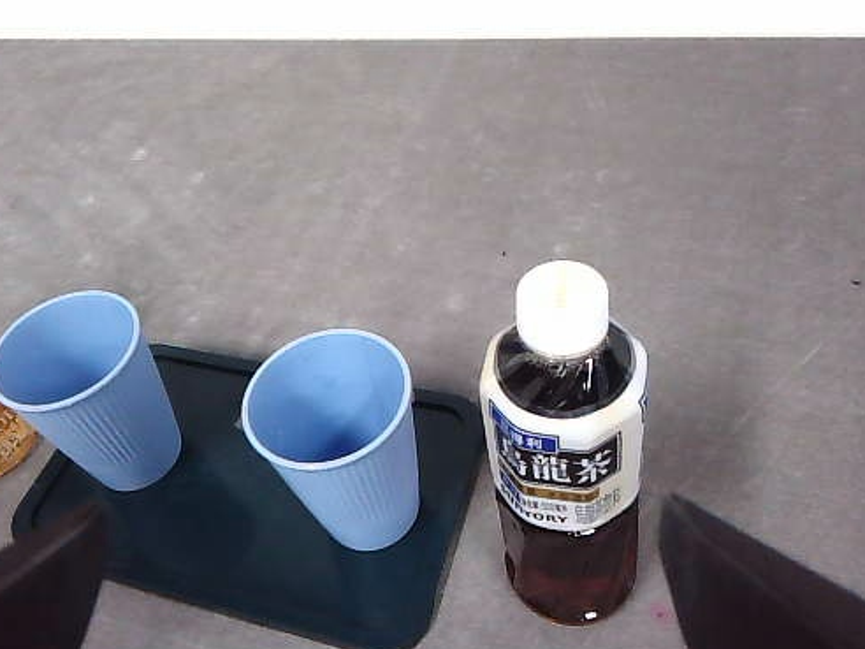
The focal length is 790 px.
Q1. How far does the hand have to reach forward to get level with the blue cup located at column 74, row 370 (centimeters)?
A1. 32.4 cm.

Q2. to point at the dark tray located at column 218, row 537 how must the gripper move in left right and up down
In centimeters, please.
A2. 9.4 cm left, then 19.9 cm down.

Q3. how far sideways is the white cap located at column 563, row 292 from the tool tip
In centimeters, please.
A3. 5.9 cm right.

Q4. how far ahead of the gripper tips is the white cap located at column 563, row 292 along its axis
In centimeters, please.
A4. 14.7 cm.

Q5. How far must the fingertips go to be at the bottle located at column 563, row 387 (centimeters)?
A5. 16.2 cm.

Q6. What lateral correction lines the TCP up with the blue cup located at column 74, row 370 (centimeters)?
A6. 18.1 cm left.

